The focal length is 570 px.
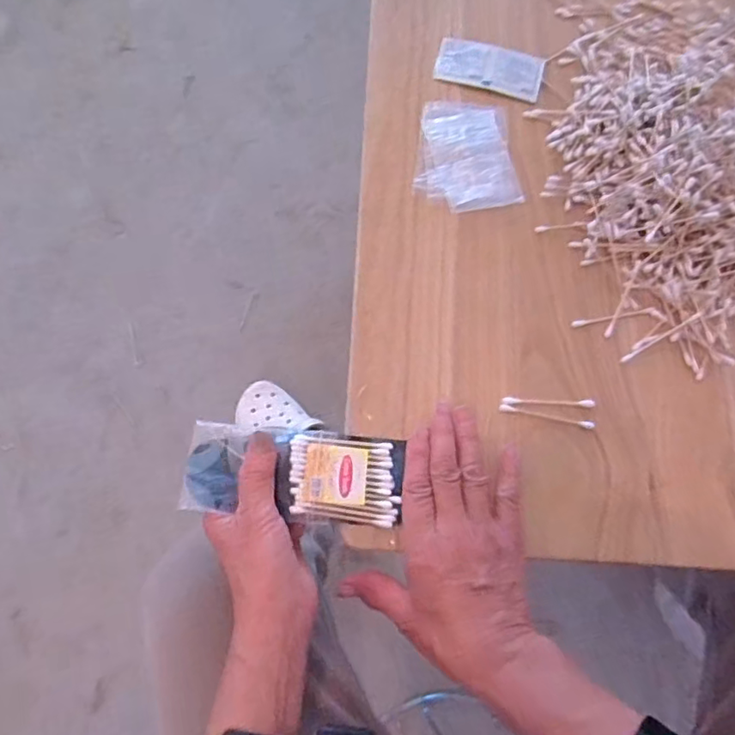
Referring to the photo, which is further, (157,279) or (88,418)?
(157,279)

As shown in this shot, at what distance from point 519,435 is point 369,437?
4.41 inches

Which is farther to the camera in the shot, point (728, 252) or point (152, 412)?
point (152, 412)

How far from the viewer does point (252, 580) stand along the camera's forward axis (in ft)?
1.15

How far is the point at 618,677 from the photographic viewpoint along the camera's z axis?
2.836 ft

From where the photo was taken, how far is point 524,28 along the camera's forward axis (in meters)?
0.57

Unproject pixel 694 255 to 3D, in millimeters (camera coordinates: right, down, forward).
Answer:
(267, -92, 469)

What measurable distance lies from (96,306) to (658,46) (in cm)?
88.6

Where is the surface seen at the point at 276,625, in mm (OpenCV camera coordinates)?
(-55, 155, 345)

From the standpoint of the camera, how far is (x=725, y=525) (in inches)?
16.47

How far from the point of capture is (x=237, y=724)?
0.31 meters

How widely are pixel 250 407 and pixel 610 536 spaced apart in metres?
0.60

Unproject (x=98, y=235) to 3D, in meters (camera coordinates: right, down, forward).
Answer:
(-0.485, -0.237, 1.034)

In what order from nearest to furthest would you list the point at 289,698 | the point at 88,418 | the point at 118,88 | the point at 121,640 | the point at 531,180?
the point at 289,698 < the point at 531,180 < the point at 121,640 < the point at 88,418 < the point at 118,88

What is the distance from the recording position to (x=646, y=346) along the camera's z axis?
451mm

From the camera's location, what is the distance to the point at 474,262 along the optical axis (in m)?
0.48

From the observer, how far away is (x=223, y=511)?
1.286 ft

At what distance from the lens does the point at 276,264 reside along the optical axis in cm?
97.0

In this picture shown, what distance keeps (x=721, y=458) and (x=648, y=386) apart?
0.07 meters

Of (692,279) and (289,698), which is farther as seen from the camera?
(692,279)

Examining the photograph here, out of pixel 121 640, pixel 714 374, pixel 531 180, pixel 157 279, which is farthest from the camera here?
pixel 157 279

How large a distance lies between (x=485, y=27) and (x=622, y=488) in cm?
45.3

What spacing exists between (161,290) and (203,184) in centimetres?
22.7
